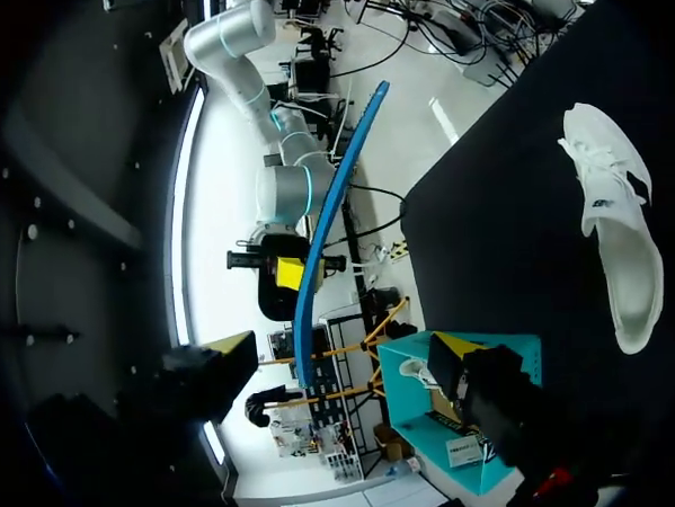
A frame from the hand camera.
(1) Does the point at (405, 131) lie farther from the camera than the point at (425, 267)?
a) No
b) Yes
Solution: b
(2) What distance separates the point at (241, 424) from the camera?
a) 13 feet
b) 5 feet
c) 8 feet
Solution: c
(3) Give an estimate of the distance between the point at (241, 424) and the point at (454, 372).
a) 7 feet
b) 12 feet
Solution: b
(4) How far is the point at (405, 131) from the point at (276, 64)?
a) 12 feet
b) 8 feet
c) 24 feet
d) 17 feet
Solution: a
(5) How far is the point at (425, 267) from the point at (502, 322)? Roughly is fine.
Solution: 1 foot
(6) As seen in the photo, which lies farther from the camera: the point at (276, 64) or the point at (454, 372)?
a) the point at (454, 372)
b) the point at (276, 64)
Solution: b
